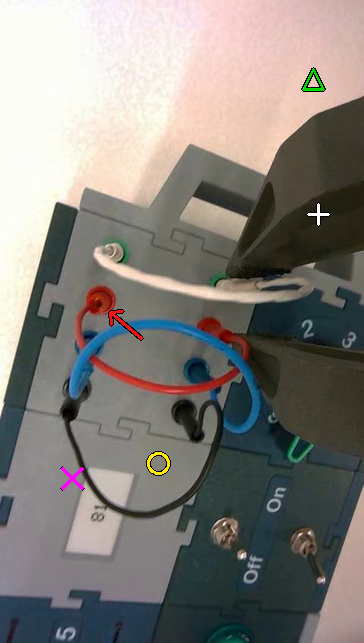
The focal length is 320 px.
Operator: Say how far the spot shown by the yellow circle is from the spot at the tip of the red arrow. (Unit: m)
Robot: 0.088
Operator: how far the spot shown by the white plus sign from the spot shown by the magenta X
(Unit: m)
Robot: 0.168
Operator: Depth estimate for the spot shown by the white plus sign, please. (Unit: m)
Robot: 0.081
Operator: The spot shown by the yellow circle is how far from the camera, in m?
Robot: 0.178
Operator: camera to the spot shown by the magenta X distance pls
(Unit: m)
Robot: 0.169
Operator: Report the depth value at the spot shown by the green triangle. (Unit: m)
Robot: 0.251
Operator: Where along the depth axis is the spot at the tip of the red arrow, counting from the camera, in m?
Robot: 0.160
